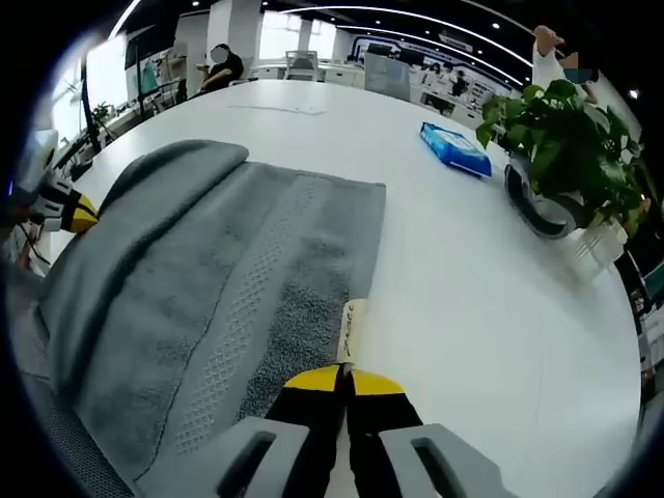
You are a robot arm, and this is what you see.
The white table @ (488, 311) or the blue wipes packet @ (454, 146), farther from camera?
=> blue wipes packet
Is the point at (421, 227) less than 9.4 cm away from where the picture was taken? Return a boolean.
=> false
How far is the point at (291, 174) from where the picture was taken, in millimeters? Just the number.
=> 217
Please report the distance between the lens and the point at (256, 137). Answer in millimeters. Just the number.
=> 290
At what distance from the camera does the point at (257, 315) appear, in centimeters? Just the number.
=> 12.3
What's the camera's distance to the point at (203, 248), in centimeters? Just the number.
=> 14.6
